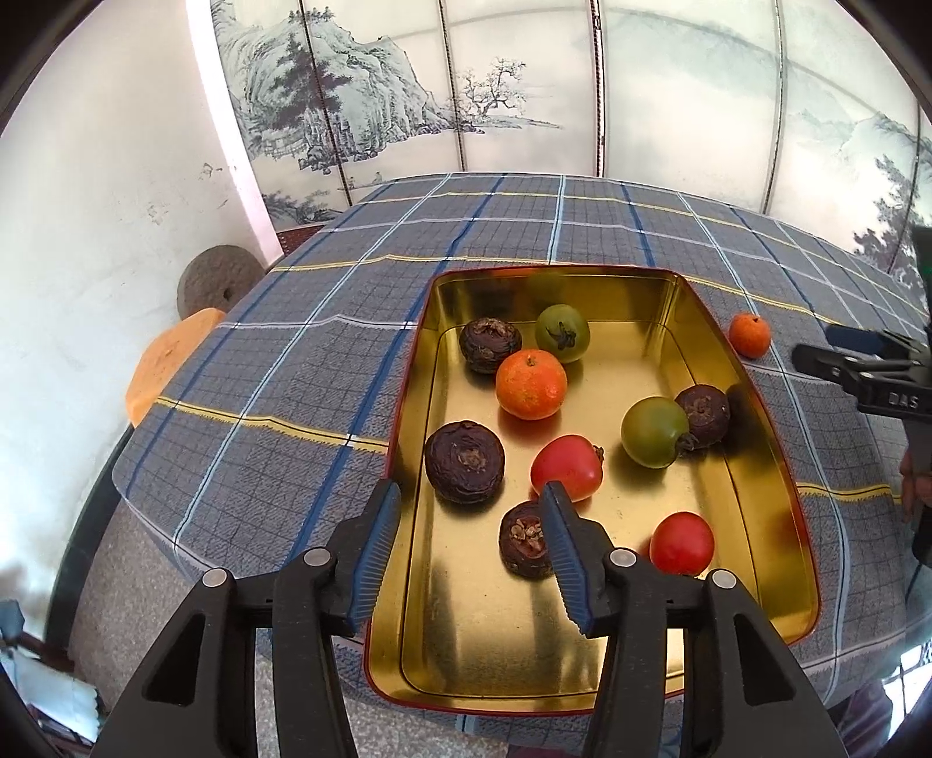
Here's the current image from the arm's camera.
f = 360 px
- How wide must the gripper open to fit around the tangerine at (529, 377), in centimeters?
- 3.9 cm.
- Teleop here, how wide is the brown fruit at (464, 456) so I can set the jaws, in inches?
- 1.5 in.
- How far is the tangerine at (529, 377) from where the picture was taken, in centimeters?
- 18.6 cm.
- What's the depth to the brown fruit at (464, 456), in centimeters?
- 16.4 cm.
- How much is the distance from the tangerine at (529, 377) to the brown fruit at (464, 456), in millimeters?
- 55 mm.
